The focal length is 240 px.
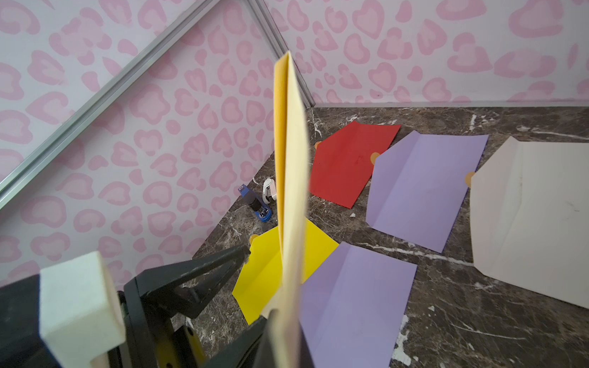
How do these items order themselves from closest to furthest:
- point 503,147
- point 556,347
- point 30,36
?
1. point 556,347
2. point 503,147
3. point 30,36

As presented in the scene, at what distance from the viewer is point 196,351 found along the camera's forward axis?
0.175 metres

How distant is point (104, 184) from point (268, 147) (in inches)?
18.41

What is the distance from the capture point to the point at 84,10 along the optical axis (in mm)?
456

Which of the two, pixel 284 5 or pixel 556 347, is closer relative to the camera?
pixel 556 347

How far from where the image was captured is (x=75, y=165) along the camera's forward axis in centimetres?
49.9

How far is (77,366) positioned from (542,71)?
631 mm

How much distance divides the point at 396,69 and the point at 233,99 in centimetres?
43.5

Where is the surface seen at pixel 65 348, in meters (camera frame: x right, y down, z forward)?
(-0.081, 0.054, 0.079)

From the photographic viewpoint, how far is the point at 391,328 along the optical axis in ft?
1.106

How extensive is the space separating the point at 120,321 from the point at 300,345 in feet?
0.247

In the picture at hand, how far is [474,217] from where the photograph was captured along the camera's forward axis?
34.3 cm

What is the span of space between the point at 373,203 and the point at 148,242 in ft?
1.923

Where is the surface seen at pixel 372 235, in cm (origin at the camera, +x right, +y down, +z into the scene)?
(13.7, 8.5, 43.3)

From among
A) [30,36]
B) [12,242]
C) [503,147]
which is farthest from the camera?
[12,242]

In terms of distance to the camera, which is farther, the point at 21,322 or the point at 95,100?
the point at 95,100

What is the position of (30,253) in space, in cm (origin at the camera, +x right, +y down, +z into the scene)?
(-57.3, 14.0, 48.2)

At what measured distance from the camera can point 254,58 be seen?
27.87 inches

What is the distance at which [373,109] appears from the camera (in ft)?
2.102

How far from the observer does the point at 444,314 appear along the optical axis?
1.047ft

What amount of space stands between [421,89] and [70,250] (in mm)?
887

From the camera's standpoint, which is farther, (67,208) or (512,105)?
(67,208)

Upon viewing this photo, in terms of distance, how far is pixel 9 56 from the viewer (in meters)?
0.406
